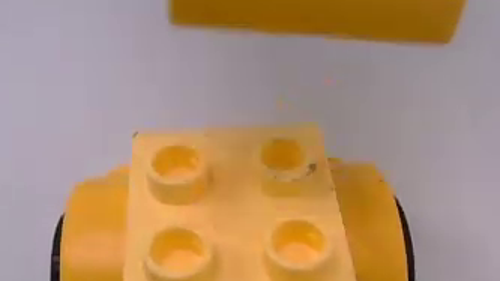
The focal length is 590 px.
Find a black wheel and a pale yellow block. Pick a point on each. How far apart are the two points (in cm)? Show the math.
Black wheel: at (57, 238), depth ≈ 10.3 cm
Pale yellow block: at (237, 226), depth ≈ 8.6 cm
Difference across the image ≈ 3.2 cm
Depth difference = 10.3 - 8.6 = 1.7 cm
Total distance = sqrt(difference across the image^2 + depth difference^2) = sqrt(3.2^2 + 1.7^2) = 3.6 cm
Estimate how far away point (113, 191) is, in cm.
9.8
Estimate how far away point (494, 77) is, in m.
0.173
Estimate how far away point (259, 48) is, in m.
0.180
